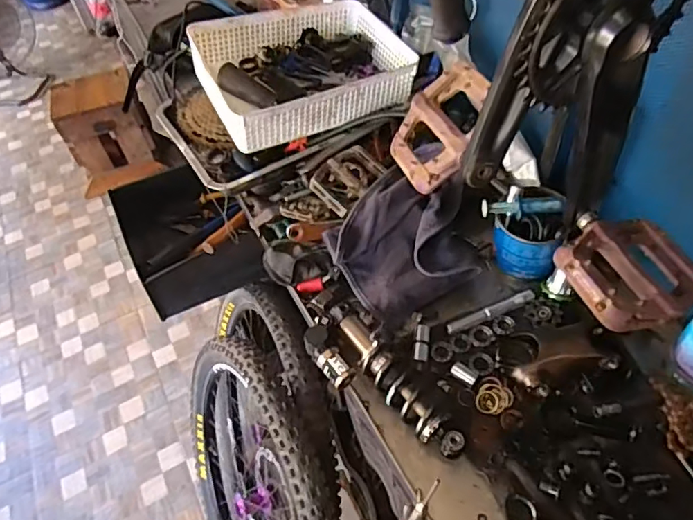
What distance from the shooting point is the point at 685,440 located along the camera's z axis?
571 millimetres

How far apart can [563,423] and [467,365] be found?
128mm

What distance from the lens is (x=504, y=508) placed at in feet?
1.841

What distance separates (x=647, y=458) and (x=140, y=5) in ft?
4.923

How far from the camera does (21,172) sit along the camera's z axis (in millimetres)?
2318

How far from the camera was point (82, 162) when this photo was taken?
206.8 cm

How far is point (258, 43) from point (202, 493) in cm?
108.6

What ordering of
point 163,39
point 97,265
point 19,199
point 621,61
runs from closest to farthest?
point 621,61 → point 163,39 → point 97,265 → point 19,199

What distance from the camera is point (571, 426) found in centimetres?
61.6

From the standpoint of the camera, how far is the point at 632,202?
0.690 meters

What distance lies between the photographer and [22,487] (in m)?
1.467

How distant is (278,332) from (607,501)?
59.6 cm

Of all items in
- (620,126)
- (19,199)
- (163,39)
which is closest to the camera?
(620,126)

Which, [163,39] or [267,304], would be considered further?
[163,39]

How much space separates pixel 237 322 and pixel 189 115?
568mm

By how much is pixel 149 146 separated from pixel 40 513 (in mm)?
1336

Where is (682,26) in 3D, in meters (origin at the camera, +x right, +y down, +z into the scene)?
(0.343, -0.238, 0.528)

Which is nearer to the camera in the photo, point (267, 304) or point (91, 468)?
point (267, 304)

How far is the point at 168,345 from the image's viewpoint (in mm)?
1702

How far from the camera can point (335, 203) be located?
2.535 ft

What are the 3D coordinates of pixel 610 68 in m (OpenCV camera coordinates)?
(0.172, -0.124, 0.337)

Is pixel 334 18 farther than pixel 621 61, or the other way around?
pixel 334 18

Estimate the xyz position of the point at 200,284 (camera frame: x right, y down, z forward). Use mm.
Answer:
(-298, 49, 1073)
